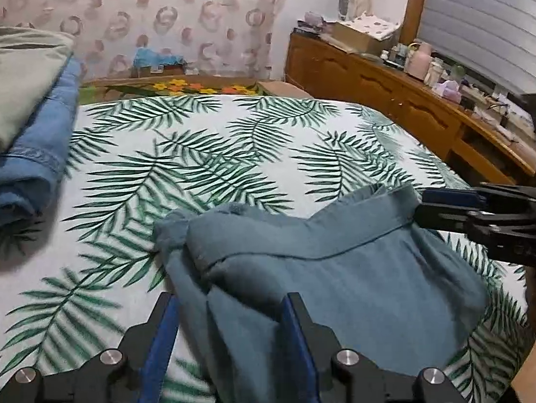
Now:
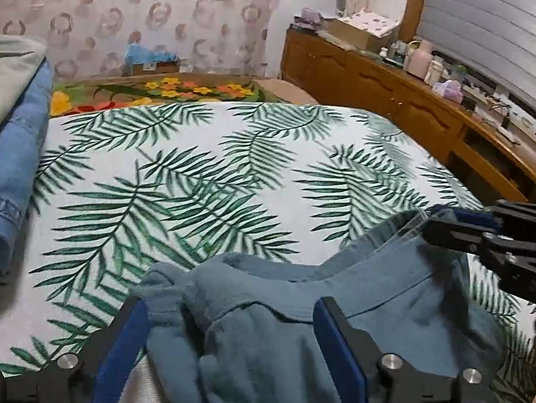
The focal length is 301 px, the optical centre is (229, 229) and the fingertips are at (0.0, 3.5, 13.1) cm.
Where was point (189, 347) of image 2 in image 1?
[201, 267]
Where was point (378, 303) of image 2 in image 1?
[359, 243]
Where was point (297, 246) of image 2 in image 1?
[292, 204]
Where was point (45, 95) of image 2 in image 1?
[75, 81]
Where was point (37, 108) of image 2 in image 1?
[71, 90]
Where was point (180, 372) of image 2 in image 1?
[193, 286]
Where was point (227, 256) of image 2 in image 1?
[232, 205]
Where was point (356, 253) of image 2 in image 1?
[340, 206]
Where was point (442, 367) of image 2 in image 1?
[423, 299]
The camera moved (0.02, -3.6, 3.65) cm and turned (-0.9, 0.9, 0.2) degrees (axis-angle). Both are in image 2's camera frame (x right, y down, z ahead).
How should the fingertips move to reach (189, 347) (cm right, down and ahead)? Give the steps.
Match in image 1: (201, 267)
Lens distortion: small
Without the rotation = (201, 267) rotated by (0.9, -0.9, -0.2) degrees = (196, 262)
Shift in y = 262 - 347 = -85 px
Pixels from centre = 262 - 229 = 33 px
Depth = (focal length · move down - pixels from centre · move ahead) / shift = (301 · (-3.6) - 33 · 3.65) / (-85) = (-1083.6 - 120.45) / (-85) = -1204.05 / (-85) = 14.2 cm
Right of the camera ≈ -2.0 cm
Down from the camera ≈ 5.9 cm
From the fingertips = (right, down, depth) - fingertips = (-2.0, 5.9, 14.2) - (0.0, 3.5, 13.1) = (-2.0, 2.4, 1.1) cm
Between the fingers? no
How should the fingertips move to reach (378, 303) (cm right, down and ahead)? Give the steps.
Match in image 1: (359, 243)
Lens distortion: too large to triangulate
Estimated depth ≈ 14.7 cm
Right of the camera ≈ 8.2 cm
Down from the camera ≈ 4.1 cm
From the fingertips = (right, down, depth) - fingertips = (8.2, 4.1, 14.7) - (0.0, 3.5, 13.1) = (8.2, 0.6, 1.6) cm
Between the fingers? no
